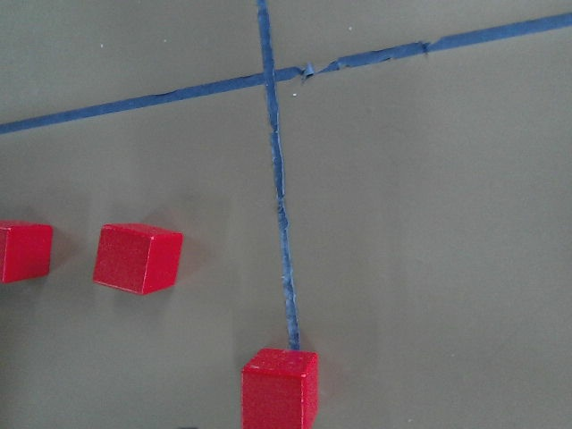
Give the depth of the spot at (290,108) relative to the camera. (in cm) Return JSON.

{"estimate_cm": 34.9}

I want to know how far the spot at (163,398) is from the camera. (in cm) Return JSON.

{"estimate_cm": 37.5}

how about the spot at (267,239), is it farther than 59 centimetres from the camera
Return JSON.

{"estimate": false}

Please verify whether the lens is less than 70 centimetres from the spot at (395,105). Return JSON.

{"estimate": true}

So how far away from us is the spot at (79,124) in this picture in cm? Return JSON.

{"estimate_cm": 39.9}

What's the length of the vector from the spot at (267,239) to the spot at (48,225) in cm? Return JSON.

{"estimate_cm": 22.0}

